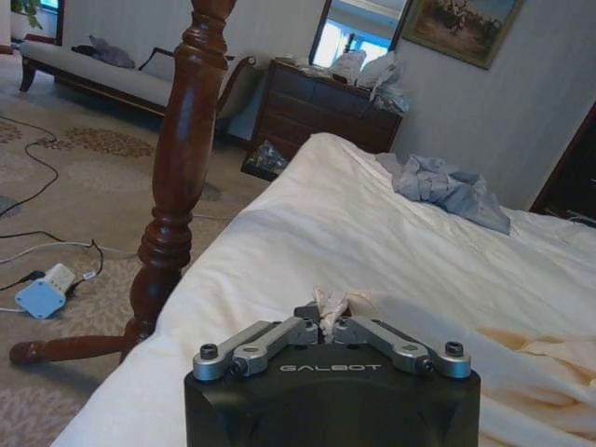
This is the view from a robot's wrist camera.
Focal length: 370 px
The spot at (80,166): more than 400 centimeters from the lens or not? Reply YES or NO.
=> NO
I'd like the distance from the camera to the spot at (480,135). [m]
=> around 3.417 meters
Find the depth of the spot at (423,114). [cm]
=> around 341.0 centimeters
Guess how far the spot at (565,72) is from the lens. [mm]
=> around 3156 millimeters
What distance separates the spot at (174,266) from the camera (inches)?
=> around 28.7 inches
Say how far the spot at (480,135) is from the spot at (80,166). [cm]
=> around 327.3 centimeters
